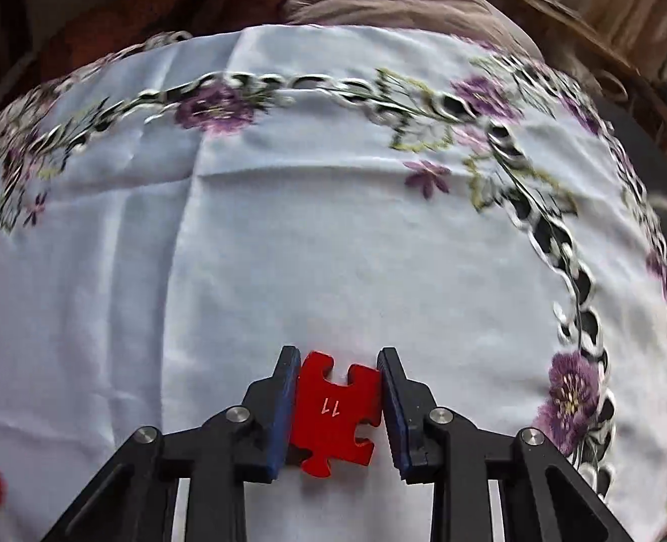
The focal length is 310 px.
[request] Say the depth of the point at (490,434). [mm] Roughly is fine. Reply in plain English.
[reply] 71 millimetres from the camera.
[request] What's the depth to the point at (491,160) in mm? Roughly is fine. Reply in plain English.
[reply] Its depth is about 178 millimetres.
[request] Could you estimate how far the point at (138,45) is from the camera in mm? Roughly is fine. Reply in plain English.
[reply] 235 millimetres, roughly.
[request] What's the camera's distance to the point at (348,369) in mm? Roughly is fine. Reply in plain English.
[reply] I'd say 125 millimetres.
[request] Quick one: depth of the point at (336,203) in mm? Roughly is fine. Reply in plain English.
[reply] Estimated at 156 millimetres.
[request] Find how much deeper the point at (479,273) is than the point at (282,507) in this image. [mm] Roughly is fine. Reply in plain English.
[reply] 49 millimetres more distance.
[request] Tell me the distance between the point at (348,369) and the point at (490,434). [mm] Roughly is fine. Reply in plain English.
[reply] That's roughly 66 millimetres.
